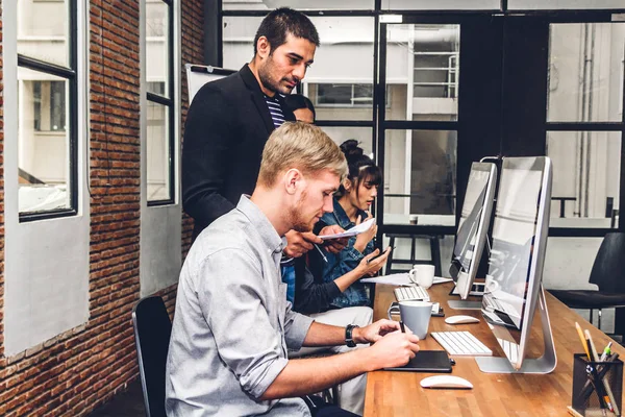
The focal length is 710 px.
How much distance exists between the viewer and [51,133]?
12.7ft

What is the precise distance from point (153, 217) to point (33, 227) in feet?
5.75

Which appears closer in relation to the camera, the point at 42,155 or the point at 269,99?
the point at 269,99

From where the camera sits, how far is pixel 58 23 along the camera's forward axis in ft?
12.9

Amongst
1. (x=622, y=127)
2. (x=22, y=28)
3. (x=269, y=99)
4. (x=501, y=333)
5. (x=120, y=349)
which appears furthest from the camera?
(x=622, y=127)

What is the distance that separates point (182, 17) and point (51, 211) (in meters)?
2.57

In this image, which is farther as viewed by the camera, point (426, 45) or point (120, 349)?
point (426, 45)

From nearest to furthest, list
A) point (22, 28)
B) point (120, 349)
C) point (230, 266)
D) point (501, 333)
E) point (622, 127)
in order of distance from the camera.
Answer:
point (230, 266) → point (501, 333) → point (22, 28) → point (120, 349) → point (622, 127)

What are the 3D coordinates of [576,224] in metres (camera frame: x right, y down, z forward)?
(2.24, 0.14, 6.02)

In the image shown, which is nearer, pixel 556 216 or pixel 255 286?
pixel 255 286

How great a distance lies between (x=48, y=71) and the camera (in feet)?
12.2

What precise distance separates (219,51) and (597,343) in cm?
484

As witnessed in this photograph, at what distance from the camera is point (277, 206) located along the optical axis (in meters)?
1.69

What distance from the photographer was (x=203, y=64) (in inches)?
249

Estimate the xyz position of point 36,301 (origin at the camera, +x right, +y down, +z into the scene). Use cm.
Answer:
(-136, 46, 349)

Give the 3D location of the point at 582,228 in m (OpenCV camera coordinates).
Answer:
(2.29, 0.17, 6.02)

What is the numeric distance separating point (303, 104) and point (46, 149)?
1596mm

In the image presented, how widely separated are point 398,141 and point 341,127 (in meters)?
0.51

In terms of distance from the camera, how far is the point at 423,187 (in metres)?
6.15

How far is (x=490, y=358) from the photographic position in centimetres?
200

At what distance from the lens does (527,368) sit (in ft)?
6.18

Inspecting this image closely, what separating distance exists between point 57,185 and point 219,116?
1.77m

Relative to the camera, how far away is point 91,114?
13.6 ft
